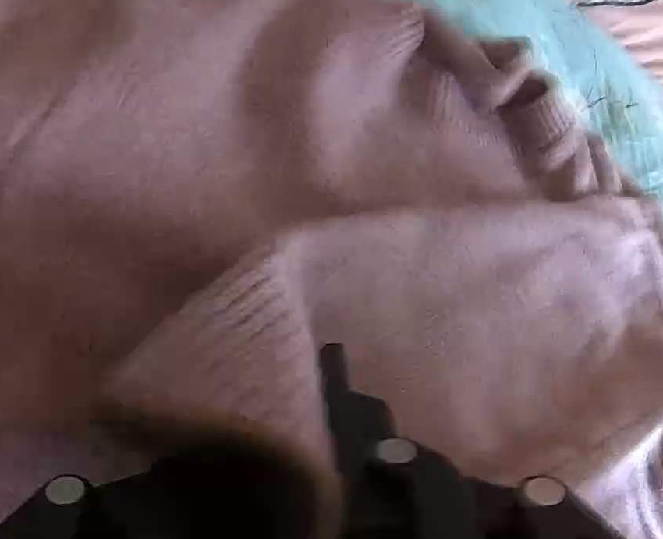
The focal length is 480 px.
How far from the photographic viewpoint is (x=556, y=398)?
0.195 metres

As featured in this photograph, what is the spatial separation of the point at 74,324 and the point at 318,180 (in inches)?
3.80

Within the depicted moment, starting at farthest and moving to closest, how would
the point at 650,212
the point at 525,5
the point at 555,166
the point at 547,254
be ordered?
the point at 525,5 > the point at 650,212 > the point at 555,166 > the point at 547,254

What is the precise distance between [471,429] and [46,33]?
0.667 feet

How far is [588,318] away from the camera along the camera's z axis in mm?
228

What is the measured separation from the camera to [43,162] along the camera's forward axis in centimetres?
10.6

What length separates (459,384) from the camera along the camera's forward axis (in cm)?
17.2

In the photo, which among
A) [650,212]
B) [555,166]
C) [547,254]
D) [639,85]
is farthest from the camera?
[639,85]

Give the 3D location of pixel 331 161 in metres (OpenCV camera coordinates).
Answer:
(0.000, -0.040, 0.175)

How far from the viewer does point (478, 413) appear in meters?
0.171

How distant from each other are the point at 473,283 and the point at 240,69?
123 millimetres

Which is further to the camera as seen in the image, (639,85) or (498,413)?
(639,85)

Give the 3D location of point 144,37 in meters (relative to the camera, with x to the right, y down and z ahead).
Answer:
(-0.060, -0.075, 0.135)

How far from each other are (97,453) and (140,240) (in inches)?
2.23

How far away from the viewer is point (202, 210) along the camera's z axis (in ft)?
0.442

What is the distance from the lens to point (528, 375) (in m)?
0.192

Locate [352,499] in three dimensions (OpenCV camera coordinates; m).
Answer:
(0.004, 0.042, 0.081)

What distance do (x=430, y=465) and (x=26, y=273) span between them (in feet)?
0.330

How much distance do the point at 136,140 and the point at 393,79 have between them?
12.9 centimetres

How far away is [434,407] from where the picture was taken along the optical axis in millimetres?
163

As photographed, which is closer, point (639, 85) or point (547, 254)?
point (547, 254)

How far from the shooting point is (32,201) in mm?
104

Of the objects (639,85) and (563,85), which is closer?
(563,85)
